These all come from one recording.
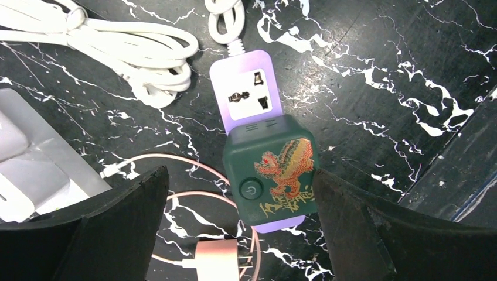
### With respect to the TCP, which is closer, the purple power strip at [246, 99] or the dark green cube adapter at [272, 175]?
The dark green cube adapter

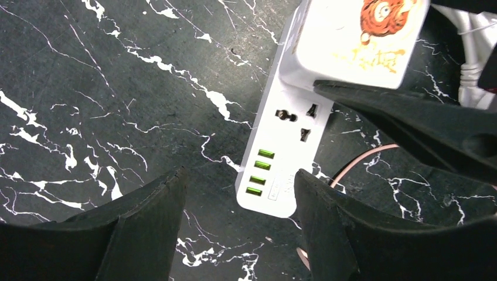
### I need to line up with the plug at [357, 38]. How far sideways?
57 mm right

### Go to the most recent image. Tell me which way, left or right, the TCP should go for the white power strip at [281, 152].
Right

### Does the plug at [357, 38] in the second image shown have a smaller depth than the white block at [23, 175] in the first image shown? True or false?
True

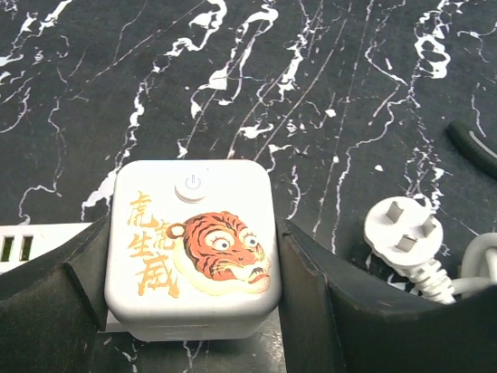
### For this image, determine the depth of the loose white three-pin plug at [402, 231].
Approx. 187 mm

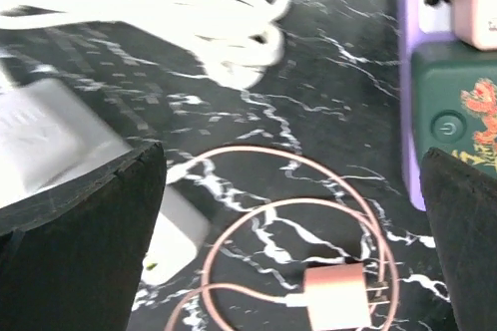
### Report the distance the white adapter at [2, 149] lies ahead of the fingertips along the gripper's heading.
Approx. 40 mm

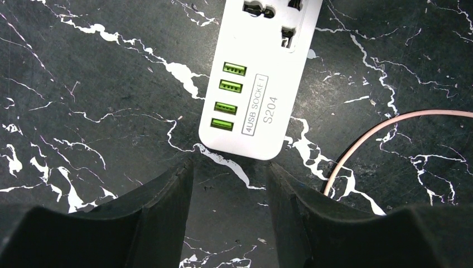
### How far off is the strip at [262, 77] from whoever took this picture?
Approx. 130 mm

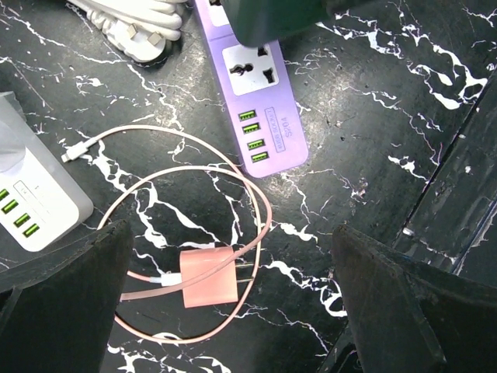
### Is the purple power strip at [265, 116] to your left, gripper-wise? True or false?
False

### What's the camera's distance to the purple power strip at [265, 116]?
Approx. 242 mm

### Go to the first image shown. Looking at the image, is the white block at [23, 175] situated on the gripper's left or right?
Left

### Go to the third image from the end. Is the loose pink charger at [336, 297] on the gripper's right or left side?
Right

